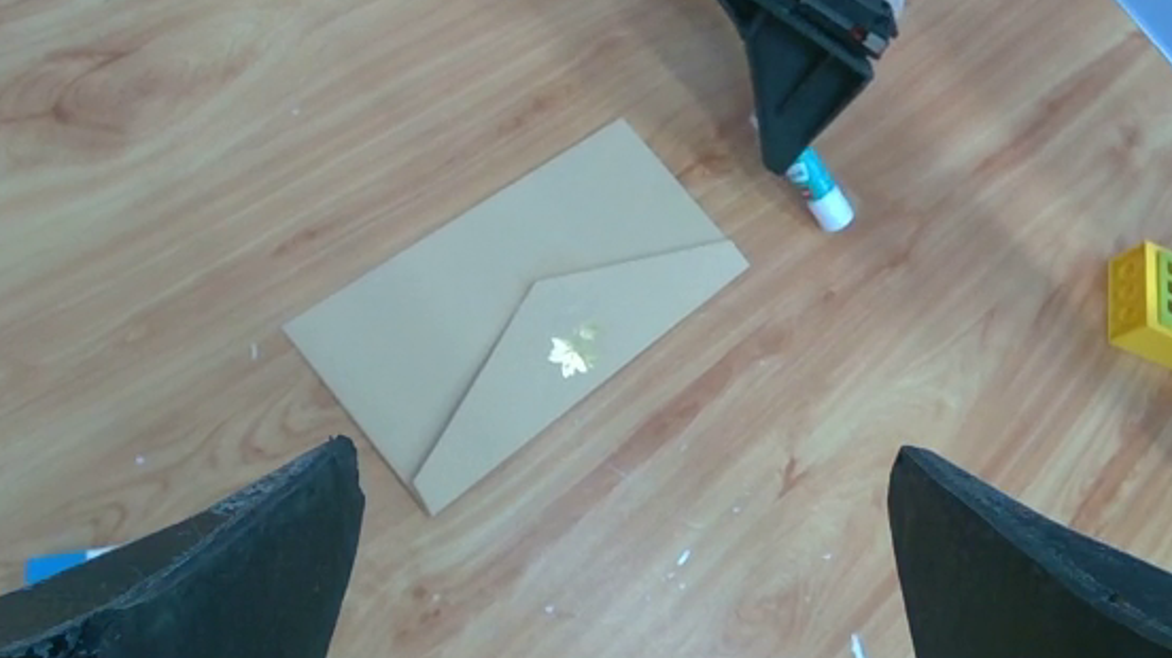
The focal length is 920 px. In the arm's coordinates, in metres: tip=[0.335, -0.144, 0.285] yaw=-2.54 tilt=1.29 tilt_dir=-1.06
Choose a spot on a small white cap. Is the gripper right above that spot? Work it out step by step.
Small white cap: at (833, 213)
Where the gripper would land: (434, 631)
Gap right in the image ~ 0.203 m
Gap up in the image ~ 0.236 m
Image right, in the arm's axes = (cos(yaw), sin(yaw)) = (cos(-2.54), sin(-2.54)) = (-0.824, -0.566)
Image up, in the arm's axes = (-sin(yaw), cos(yaw)) = (0.566, -0.824)
Move = gap right * image right + gap up * image up = 0.203 * (-0.824, -0.566) + 0.236 * (0.566, -0.824) = (-0.034, -0.309) m
New position = tip + move = (0.335, -0.144) + (-0.034, -0.309) = (0.301, -0.453) m
Length of the move = sqrt((-0.034)**2 + (-0.309)**2) = 0.311 m
Lined up (within 0.02 m)? 0.311 >= 0.02, so no
